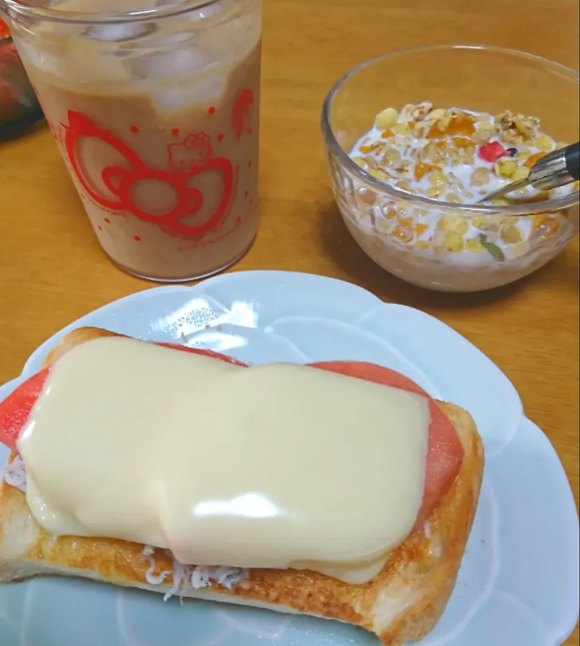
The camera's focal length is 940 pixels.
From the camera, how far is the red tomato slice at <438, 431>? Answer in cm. 26.4cm or so.
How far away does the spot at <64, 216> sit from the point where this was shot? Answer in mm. It's about 363mm away.
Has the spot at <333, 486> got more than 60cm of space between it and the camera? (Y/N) N.
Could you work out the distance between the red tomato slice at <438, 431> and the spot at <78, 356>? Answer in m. That's roughly 0.104m.
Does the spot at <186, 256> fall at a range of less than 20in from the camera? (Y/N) Y.
